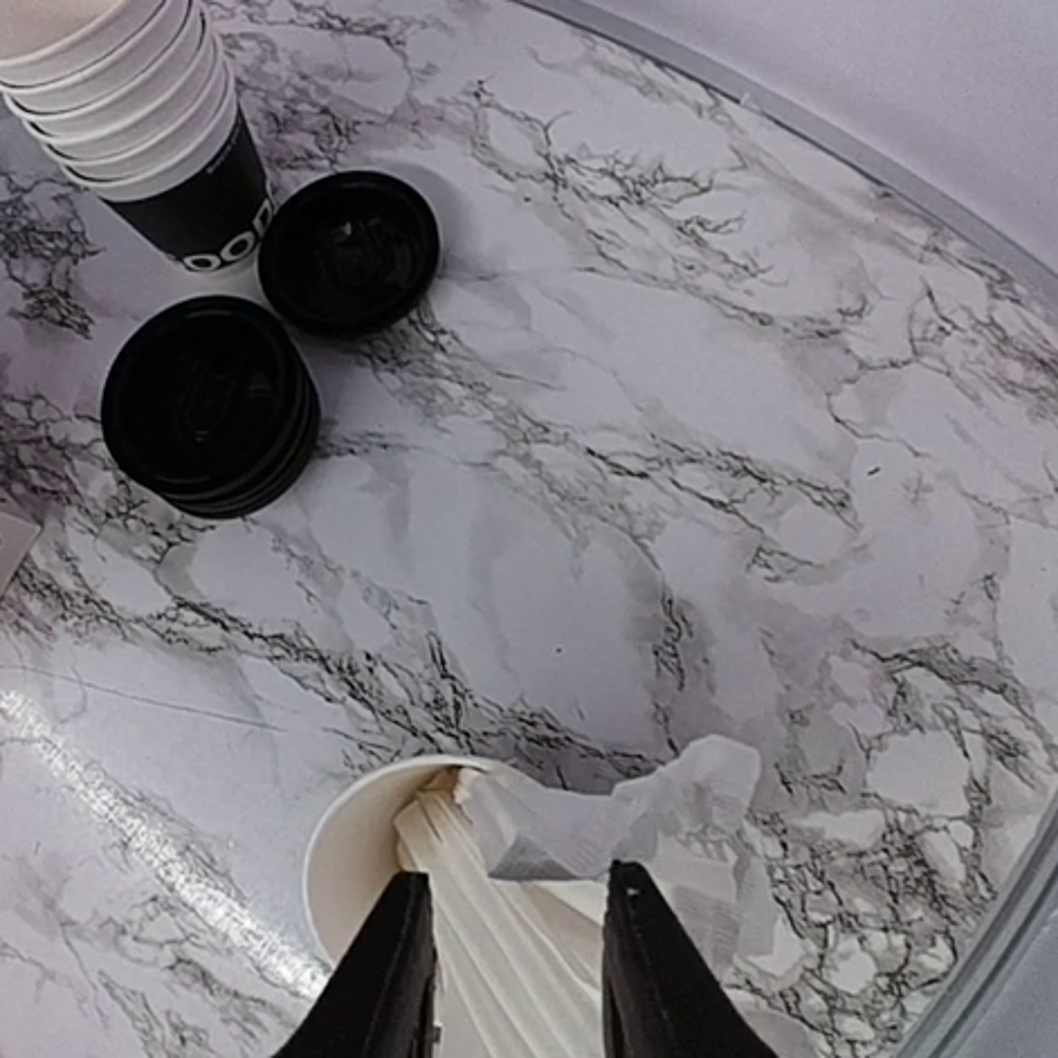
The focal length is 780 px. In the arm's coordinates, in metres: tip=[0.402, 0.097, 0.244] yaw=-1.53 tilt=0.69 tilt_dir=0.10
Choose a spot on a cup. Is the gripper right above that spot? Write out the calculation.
Cup: pixel (30, 30)
Spot straight below the gripper: (538, 763)
Offset right in the image ≈ -0.173 m
Offset up in the image ≈ 0.248 m
Image right, in the arm's axes = (cos(yaw), sin(yaw)) = (cos(-1.53), sin(-1.53)) = (0.041, -0.999)
Image up, in the arm's axes = (-sin(yaw), cos(yaw)) = (0.999, 0.041)
Move = offset right · image right + offset up · image up = -0.173 · (0.041, -0.999) + 0.248 · (0.999, 0.041) = (0.241, 0.183) m
New position = tip + move = (0.402, 0.097) + (0.241, 0.183) = (0.643, 0.280) m
Length of the move = √(0.241² + 0.183²) = 0.303 m
Lined up (within 0.02 m)? 0.303 ≥ 0.02, so no
